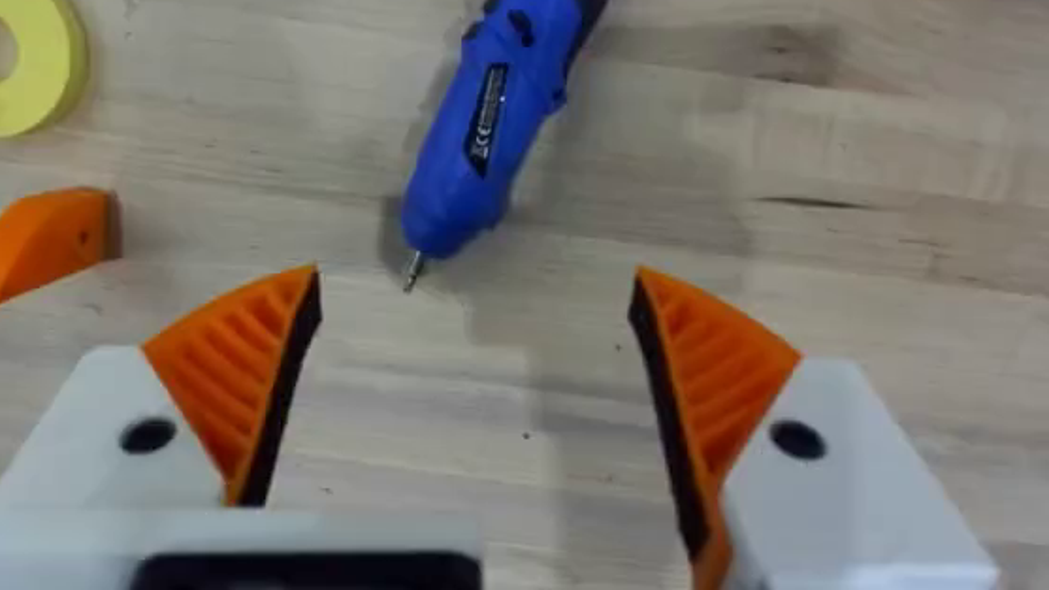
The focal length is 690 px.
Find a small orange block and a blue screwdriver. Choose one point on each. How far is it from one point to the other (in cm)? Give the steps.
Small orange block: pixel (38, 245), depth ≈ 31.4 cm
Blue screwdriver: pixel (503, 83), depth ≈ 31.2 cm
Gap across the image ≈ 22.4 cm
Depth gap = 31.4 − 31.2 = 0.2 cm
Total distance = √(gap across the image² + depth gap²) = √(22.4² + 0.2²) = 22.4 cm
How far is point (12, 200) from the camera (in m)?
0.37
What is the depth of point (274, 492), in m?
0.39
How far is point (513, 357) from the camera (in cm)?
37.6
